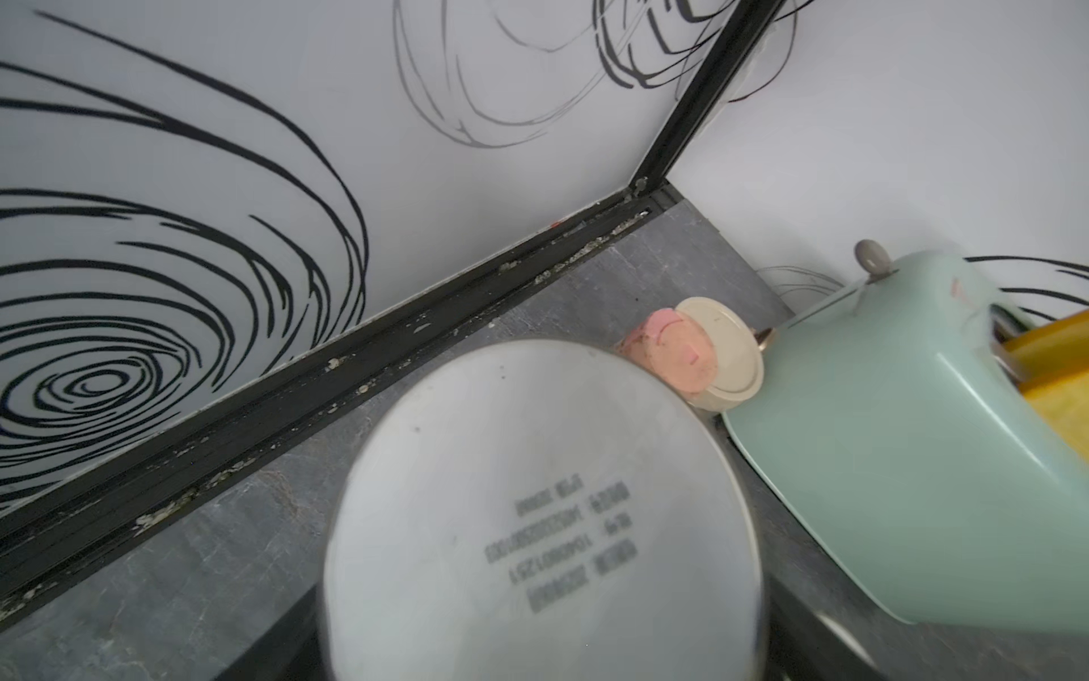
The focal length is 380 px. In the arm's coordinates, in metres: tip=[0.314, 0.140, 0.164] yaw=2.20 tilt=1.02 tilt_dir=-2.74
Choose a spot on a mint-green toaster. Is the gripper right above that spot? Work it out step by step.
Mint-green toaster: pixel (890, 433)
Spot straight below the gripper: (445, 569)
Error right in the image ≈ 0.237 m
Error up in the image ≈ 0.066 m
Image right, in the arm's axes = (cos(yaw), sin(yaw)) = (cos(2.20), sin(2.20)) = (-0.589, 0.808)
Image up, in the arm's axes = (-sin(yaw), cos(yaw)) = (-0.808, -0.589)
Move = error right × image right + error up × image up = 0.237 × (-0.589, 0.808) + 0.066 × (-0.808, -0.589) = (-0.193, 0.153) m
New position = tip + move = (0.314, 0.140) + (-0.193, 0.153) = (0.121, 0.293) m
Length of the move = √((-0.193)² + 0.153²) = 0.246 m
Lined up (within 0.02 m)? 0.246 ≥ 0.02, so no
